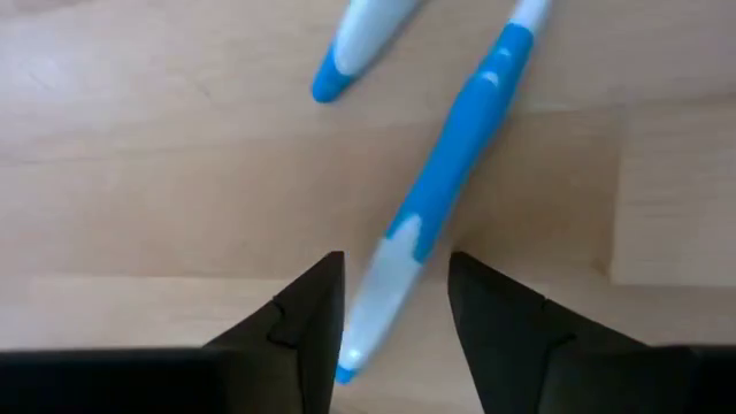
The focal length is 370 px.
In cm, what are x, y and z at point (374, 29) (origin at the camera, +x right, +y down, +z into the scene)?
(0.2, -4.3, 9.1)

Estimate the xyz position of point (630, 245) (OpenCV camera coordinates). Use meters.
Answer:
(0.067, 0.011, 0.093)

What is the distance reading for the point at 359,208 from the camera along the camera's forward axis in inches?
4.24

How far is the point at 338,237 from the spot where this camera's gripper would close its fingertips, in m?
0.021

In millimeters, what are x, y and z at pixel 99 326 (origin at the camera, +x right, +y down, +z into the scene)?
(-104, 48, 144)

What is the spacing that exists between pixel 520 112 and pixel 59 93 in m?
0.142

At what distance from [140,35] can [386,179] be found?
0.084m

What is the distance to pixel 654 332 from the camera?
3.85 inches

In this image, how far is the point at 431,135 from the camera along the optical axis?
0.097m

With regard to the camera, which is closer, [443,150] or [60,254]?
[443,150]

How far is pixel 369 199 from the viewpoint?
10.6cm

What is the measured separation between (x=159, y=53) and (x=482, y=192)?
10.1 centimetres

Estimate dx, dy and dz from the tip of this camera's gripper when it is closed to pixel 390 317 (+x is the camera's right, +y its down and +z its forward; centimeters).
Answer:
(-0.4, 1.4, -0.5)

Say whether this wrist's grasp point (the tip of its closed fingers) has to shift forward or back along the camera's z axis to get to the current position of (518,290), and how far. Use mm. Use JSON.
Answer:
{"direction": "back", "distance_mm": 30}

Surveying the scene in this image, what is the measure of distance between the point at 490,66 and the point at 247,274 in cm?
9.2

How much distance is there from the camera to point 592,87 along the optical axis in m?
0.085

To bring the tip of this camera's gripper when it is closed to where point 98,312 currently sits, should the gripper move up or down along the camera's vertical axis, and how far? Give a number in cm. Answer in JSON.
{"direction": "down", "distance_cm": 2.3}

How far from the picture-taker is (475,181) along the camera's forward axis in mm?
96

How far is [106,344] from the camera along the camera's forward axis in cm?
14.5

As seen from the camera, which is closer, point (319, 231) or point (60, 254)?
point (319, 231)

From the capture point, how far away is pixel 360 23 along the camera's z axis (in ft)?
0.296

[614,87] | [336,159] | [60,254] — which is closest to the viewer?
[614,87]

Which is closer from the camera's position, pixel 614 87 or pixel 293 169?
pixel 614 87

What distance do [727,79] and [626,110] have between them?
1.9 cm

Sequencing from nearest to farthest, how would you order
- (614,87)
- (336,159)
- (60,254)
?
(614,87) → (336,159) → (60,254)

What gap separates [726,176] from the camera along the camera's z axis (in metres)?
0.084
